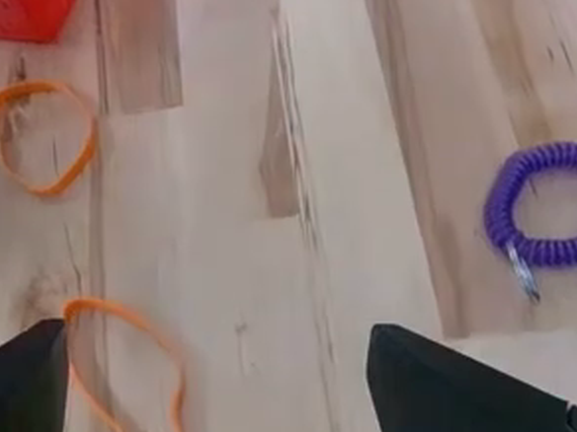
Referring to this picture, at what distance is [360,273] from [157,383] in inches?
3.44

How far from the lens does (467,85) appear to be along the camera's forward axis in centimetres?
28.8

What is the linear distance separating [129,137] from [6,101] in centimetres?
7.0

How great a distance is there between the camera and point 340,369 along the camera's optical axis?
235 mm

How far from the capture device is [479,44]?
0.298m

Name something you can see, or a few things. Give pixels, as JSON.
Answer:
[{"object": "purple coil band", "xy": [560, 208]}]

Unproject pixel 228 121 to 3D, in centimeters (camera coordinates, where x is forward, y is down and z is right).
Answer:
(28.5, -4.2, -2.8)

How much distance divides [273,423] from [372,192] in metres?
0.099

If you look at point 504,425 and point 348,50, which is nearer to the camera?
point 504,425

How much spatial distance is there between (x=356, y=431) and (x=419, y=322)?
0.150ft

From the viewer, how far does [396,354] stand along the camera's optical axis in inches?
3.93

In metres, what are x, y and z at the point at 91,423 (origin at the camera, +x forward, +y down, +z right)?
(0.227, 0.078, -0.073)

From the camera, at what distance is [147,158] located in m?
0.279

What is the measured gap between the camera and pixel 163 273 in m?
0.254

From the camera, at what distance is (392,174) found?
0.270 m

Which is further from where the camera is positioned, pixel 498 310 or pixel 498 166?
pixel 498 166

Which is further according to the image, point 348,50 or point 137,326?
point 348,50

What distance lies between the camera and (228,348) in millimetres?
239
